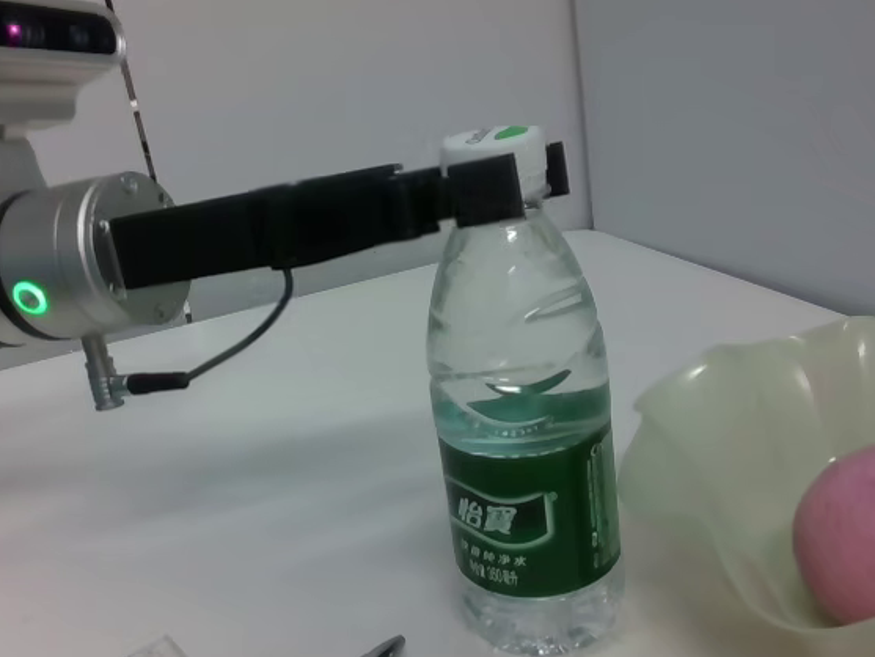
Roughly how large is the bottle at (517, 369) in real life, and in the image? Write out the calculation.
Actual size: about 17.9 cm
Opposite edges: (491, 129), (549, 654)
Size in the image = sqrt((549 - 491)^2 + (654 - 129)^2) = 528 px
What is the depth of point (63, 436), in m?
0.575
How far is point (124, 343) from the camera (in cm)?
72.4
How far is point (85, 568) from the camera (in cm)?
43.2
